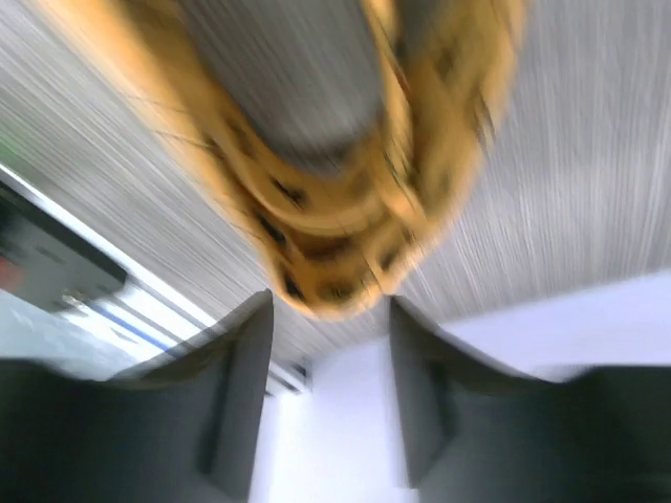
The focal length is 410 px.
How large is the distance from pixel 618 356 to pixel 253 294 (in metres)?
0.260

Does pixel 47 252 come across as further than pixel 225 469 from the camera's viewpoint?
Yes

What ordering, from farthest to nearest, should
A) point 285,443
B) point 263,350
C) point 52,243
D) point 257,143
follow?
point 285,443 → point 52,243 → point 257,143 → point 263,350

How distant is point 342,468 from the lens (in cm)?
33.6

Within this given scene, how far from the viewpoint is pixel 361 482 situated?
0.323 metres

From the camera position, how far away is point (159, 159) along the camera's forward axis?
194 millimetres

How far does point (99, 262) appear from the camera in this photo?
0.245 m

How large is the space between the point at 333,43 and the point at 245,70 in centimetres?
3.6

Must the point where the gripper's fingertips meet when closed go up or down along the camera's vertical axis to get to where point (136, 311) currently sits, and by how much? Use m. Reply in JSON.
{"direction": "down", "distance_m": 0.026}

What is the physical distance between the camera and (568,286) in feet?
0.961

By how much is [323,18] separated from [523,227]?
0.165m

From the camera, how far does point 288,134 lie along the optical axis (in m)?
0.186

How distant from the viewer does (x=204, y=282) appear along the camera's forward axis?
27.1 centimetres

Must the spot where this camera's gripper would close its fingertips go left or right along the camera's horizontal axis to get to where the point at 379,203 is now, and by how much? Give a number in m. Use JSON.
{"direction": "right", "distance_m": 0.020}

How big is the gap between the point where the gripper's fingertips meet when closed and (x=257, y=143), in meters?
0.076

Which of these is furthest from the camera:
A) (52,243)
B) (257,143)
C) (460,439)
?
(52,243)

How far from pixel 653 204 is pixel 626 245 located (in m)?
0.036

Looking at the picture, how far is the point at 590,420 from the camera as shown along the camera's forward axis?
36mm

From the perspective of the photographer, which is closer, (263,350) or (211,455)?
(211,455)

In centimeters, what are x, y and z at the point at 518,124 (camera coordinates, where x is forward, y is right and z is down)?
(18.6, 8.3, -5.8)

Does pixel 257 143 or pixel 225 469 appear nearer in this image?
pixel 225 469

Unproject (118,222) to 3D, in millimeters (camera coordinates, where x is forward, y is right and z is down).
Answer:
(225, -120, -16)

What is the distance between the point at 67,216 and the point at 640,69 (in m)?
0.282

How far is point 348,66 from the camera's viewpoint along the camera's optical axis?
163 millimetres

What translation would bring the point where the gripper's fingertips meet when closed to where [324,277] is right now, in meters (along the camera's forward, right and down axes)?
(0.031, -0.003, -0.007)

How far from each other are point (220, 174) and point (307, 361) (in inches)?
11.62

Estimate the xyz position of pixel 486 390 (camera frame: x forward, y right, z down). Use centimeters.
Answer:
(5.5, 2.0, 1.9)
